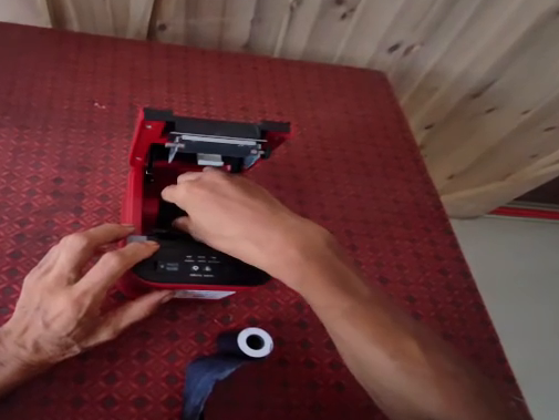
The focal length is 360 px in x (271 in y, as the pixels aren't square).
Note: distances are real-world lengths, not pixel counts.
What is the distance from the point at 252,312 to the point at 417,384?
155 mm

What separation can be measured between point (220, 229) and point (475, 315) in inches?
15.08

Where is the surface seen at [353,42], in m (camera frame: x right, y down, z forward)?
(0.122, -0.416, 0.827)

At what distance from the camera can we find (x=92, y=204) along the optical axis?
1.185 feet

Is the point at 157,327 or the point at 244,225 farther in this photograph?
the point at 157,327

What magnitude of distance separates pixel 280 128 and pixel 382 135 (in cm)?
35.6

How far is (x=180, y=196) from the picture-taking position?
27.0 centimetres

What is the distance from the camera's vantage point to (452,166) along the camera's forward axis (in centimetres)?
132.3

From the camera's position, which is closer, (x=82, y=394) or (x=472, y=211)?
(x=82, y=394)

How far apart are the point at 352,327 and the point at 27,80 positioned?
52.2 cm

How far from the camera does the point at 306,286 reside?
0.248 m

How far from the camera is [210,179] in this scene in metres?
0.276

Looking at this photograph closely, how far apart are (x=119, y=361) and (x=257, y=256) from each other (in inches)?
7.49

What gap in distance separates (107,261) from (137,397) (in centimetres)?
18.4

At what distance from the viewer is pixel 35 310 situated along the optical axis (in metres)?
0.201

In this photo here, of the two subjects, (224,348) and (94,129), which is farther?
(94,129)

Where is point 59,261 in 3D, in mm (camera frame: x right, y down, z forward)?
(-142, 44, 207)

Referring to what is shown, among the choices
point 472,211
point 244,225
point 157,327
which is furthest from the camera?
point 472,211

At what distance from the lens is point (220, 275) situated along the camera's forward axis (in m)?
0.276

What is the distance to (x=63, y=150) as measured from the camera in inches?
14.99

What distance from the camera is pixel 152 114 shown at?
262mm

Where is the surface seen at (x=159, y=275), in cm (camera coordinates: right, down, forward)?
(-8.4, 6.4, 25.2)

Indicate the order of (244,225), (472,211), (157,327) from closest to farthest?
(244,225), (157,327), (472,211)
